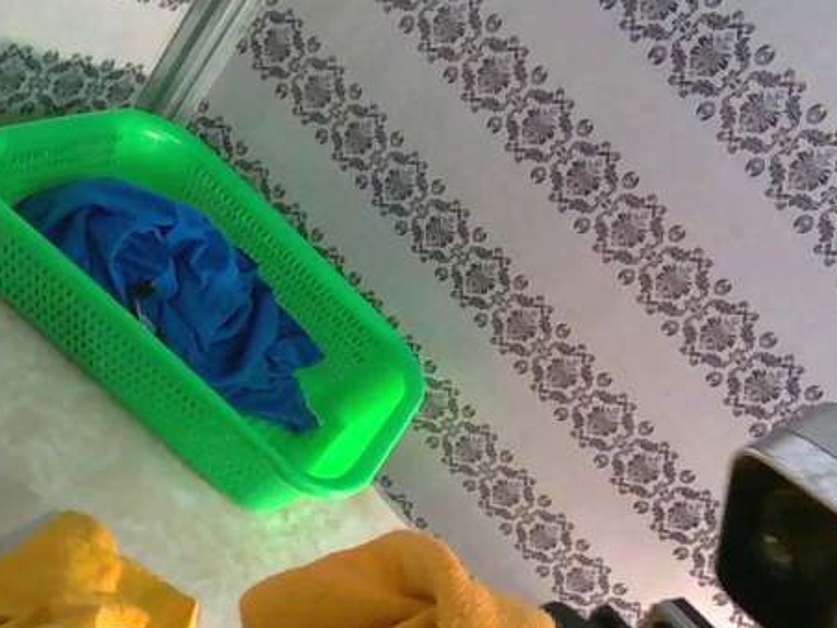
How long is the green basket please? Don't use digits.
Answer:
three hundred seventy-five millimetres
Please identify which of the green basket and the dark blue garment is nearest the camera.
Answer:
the dark blue garment
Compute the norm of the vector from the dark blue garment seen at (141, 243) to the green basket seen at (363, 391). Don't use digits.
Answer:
two hundred fifty-five millimetres
